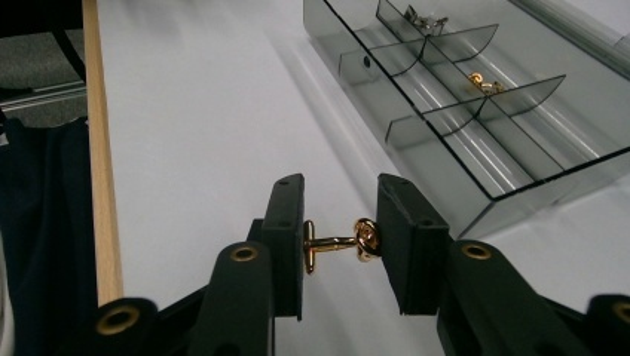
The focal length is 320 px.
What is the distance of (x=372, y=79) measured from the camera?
162 mm

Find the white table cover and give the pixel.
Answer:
(201, 111)

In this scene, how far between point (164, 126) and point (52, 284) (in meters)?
0.12

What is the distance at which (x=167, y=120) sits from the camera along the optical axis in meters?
0.19

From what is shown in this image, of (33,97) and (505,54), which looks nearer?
(505,54)

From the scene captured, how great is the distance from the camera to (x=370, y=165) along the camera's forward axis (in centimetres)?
17.5

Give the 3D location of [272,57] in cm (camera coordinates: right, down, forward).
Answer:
(-3.0, -8.6, 22.8)

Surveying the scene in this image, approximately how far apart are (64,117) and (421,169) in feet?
4.11

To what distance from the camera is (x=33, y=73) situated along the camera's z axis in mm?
1202

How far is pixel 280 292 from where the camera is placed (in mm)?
72

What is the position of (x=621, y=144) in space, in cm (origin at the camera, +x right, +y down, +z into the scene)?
(16.6, -1.8, 17.3)

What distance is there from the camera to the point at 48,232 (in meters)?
0.21

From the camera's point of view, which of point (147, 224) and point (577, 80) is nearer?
point (147, 224)

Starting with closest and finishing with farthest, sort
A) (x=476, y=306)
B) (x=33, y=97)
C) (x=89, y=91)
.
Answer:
(x=476, y=306), (x=89, y=91), (x=33, y=97)

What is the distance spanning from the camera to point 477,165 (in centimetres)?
17.6

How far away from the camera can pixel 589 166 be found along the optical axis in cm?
12.2

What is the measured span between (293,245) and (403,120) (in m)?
0.10

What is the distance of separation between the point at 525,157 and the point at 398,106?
0.295 feet
